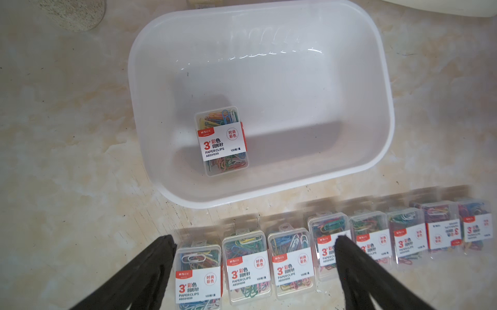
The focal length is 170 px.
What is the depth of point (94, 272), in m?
0.20
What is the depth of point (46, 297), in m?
0.19
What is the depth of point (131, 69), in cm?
14.3
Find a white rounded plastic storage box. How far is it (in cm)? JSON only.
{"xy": [289, 60], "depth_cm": 22.3}
